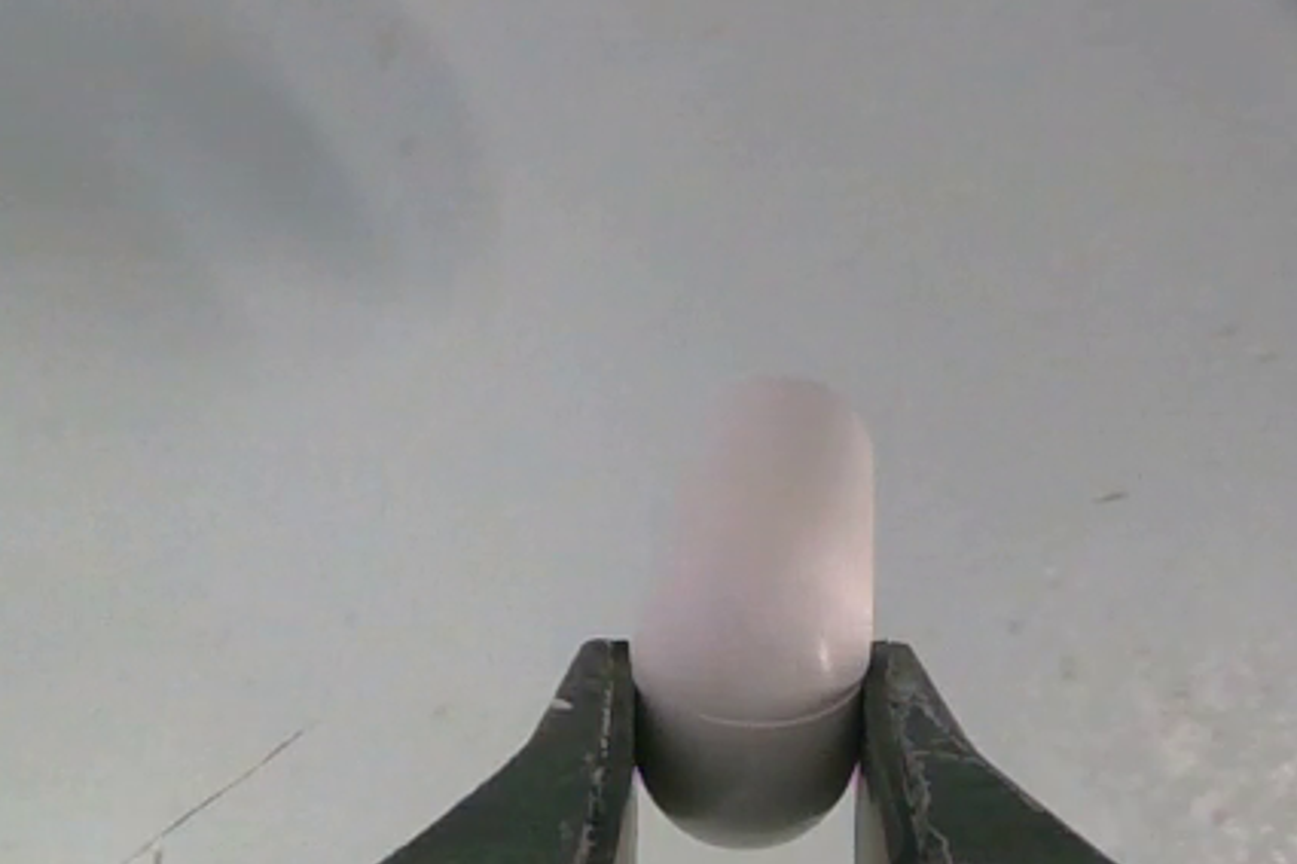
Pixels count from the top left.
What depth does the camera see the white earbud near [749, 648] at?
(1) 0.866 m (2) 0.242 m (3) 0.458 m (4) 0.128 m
4
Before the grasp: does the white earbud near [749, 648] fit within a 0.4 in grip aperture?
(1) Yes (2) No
2
